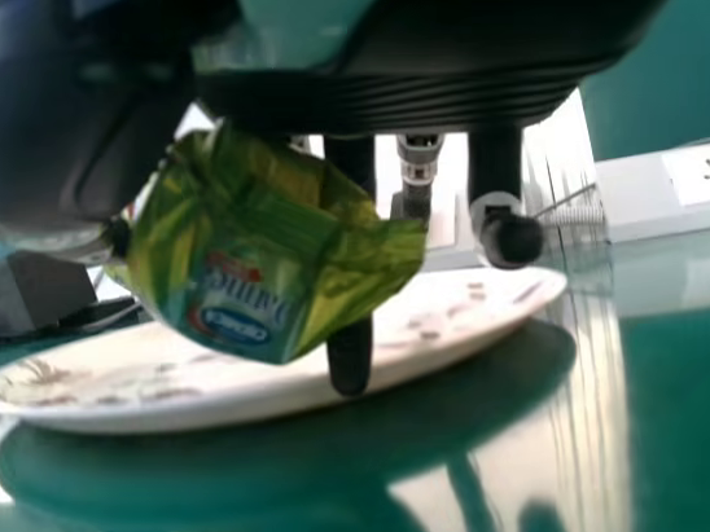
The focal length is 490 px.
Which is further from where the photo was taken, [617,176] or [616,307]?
[617,176]

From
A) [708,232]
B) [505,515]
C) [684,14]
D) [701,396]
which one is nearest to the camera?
[505,515]

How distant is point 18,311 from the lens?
0.601m

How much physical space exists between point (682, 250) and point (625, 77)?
0.298 meters

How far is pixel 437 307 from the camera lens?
297 millimetres

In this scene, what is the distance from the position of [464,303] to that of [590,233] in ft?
1.203

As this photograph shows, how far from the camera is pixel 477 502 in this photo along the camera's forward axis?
11.1 cm

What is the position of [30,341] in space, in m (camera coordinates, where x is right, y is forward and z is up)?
(-0.458, 0.600, -0.106)

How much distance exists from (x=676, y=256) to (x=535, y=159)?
0.297m

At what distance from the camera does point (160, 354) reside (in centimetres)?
30.8

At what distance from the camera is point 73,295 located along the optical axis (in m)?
0.648

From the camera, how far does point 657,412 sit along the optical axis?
0.429 feet

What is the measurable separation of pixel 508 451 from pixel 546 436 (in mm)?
13

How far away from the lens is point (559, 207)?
580 millimetres

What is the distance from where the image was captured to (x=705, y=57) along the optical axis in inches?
19.63

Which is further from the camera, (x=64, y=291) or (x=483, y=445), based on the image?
(x=64, y=291)

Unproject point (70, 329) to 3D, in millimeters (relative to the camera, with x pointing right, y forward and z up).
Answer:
(-404, 627, -90)
